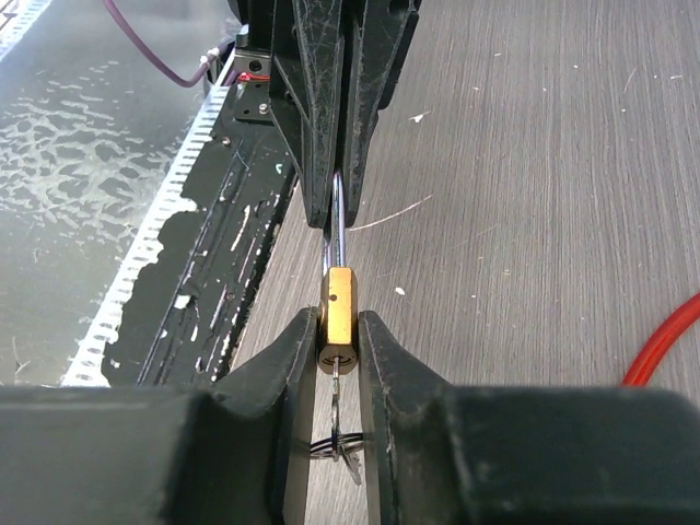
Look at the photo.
<question>Can you tell how far the surface at x=570, y=342 is from the camera?</question>
<answer>Its depth is about 30.5 centimeters.</answer>
<question>Tell me the distance between the camera and the surface at x=357, y=237.</question>
<answer>It's roughly 37.2 centimeters from the lens.</answer>
<question>How far away does the surface at x=247, y=353 sit from the point where this was shot?</question>
<answer>It's roughly 33.7 centimeters from the lens.</answer>
<question>Which lies at the greater depth: the surface at x=552, y=377 or the surface at x=302, y=246?</question>
<answer>Farther: the surface at x=302, y=246</answer>
<question>Please verify whether the lens is less than 100 centimeters from the surface at x=194, y=115. Answer yes or no.</question>
<answer>Yes</answer>
<question>How far is the surface at x=194, y=115 to the surface at x=357, y=237?</question>
<answer>Roughly 25.0 centimeters in a straight line.</answer>
